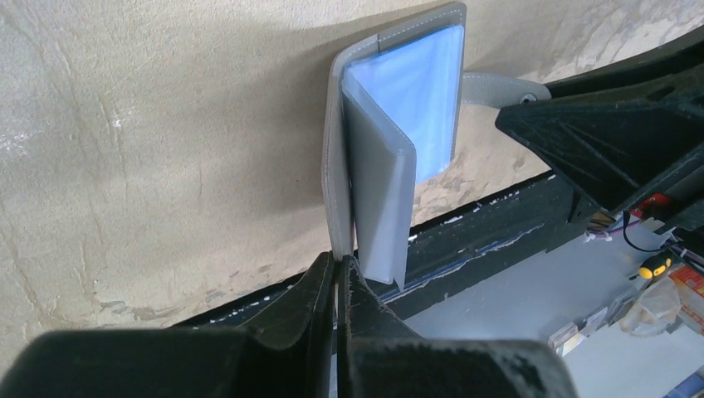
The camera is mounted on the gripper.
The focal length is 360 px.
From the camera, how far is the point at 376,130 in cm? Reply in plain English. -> Roughly 13.9 cm.
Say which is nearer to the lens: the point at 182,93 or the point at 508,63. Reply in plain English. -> The point at 182,93 is nearer the lens.
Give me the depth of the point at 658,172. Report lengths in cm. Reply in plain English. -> Depth: 16.2 cm.
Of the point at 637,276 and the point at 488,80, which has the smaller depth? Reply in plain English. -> It looks like the point at 488,80 is nearer.
